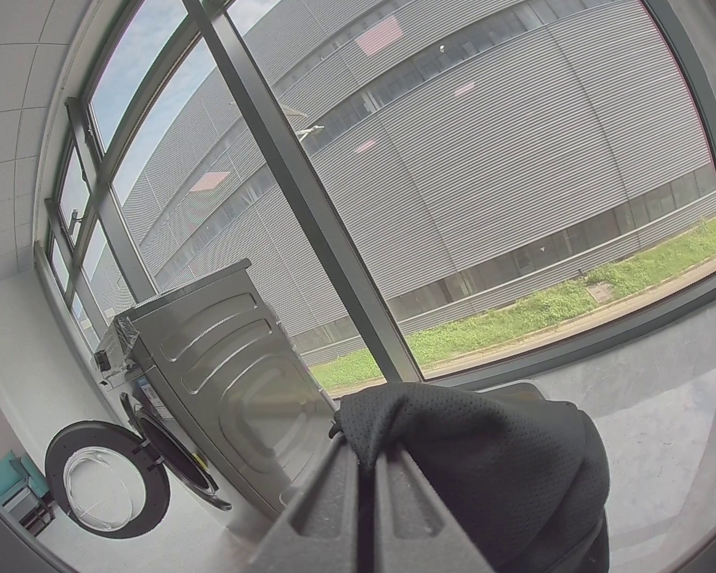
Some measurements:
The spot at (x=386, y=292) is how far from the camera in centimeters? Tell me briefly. I'd say 106.5 cm.
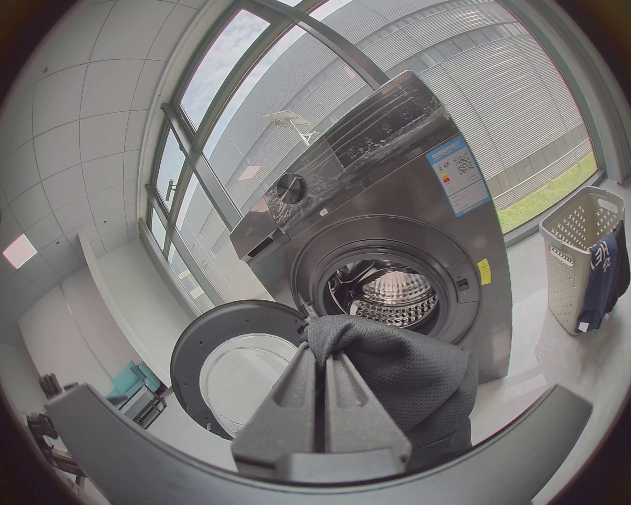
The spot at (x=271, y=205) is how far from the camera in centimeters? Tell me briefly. I'd say 36.2 cm.
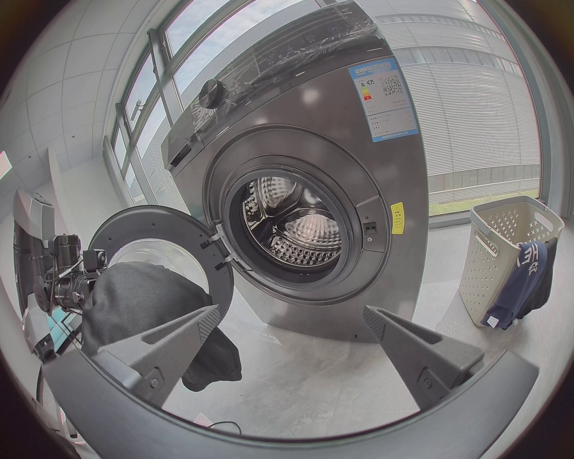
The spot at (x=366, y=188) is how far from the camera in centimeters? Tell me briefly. I'd say 21.7 cm.
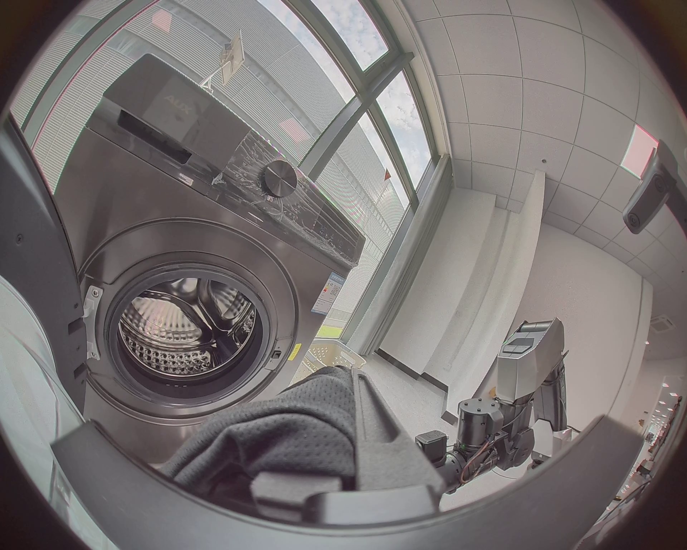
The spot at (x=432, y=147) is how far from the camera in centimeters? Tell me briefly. I'd say 199.3 cm.
